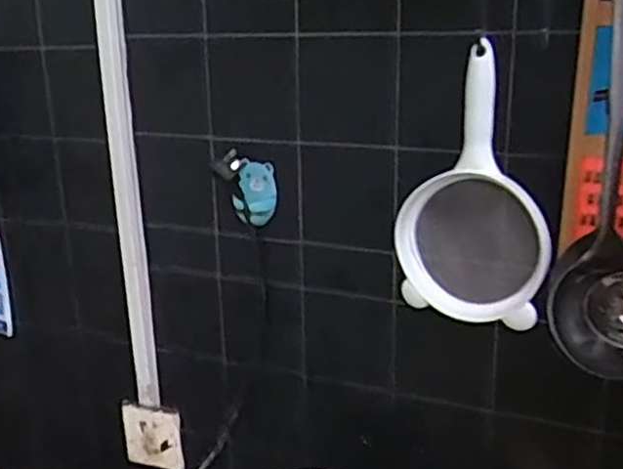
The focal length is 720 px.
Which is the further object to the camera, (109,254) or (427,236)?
(109,254)

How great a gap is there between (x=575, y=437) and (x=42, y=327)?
71.8 cm

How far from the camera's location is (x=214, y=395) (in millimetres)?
931

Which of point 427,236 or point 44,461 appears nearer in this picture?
point 427,236

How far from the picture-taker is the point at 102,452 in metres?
1.04

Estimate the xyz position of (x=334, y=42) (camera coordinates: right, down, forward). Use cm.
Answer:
(2.3, -19.5, 73.3)

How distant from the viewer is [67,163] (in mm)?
921

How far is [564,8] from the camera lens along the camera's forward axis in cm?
60.8

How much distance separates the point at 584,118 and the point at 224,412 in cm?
56.6

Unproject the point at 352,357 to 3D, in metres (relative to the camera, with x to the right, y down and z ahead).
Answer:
(0.047, 0.142, 0.839)

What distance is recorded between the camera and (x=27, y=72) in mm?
909

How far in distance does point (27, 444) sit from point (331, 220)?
643mm

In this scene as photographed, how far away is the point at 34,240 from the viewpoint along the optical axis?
987 mm

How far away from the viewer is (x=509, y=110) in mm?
688

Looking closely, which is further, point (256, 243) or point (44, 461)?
point (44, 461)

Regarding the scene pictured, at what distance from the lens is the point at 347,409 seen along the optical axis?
863 millimetres

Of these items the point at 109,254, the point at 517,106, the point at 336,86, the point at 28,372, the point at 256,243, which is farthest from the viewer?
the point at 28,372

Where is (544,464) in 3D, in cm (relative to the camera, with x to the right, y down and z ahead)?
(25.9, 25.6, 81.1)

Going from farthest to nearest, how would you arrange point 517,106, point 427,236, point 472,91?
point 517,106 > point 427,236 > point 472,91

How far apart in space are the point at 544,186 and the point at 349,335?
284 millimetres

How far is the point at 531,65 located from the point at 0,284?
0.78 meters

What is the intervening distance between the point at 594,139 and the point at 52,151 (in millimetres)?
661

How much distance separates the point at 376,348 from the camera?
2.691 ft
